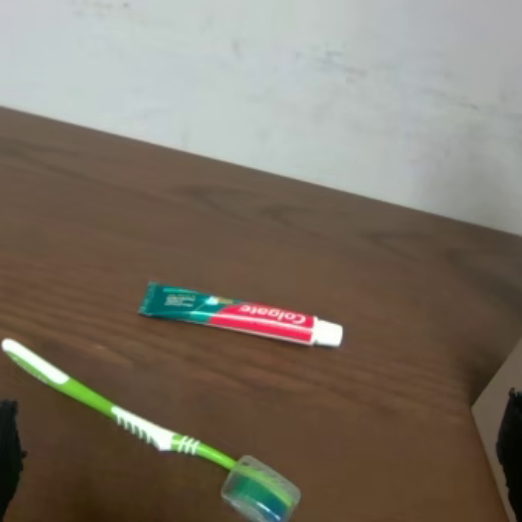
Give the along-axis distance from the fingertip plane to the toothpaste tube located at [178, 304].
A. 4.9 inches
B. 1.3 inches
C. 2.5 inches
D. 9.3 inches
D
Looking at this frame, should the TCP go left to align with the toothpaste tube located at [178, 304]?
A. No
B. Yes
B
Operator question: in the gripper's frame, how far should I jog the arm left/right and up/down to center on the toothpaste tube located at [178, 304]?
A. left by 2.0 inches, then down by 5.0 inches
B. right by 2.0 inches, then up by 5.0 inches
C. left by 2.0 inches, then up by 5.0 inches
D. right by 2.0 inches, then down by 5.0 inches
A
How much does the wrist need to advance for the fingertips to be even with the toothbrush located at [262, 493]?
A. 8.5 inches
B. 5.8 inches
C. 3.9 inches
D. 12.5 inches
C
